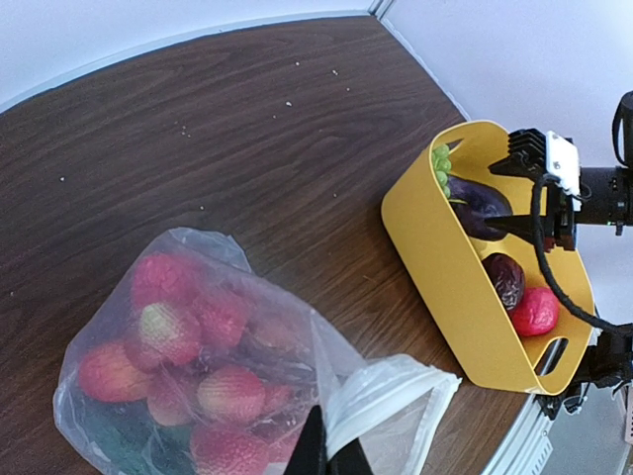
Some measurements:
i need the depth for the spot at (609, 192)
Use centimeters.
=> 22.1 cm.
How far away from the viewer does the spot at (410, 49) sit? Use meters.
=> 0.583 m.
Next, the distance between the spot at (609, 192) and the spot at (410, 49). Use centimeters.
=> 51.2 cm.
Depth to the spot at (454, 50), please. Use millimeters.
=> 535 mm.
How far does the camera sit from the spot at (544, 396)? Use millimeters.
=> 411 mm.
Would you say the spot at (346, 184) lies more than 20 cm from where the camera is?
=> Yes.
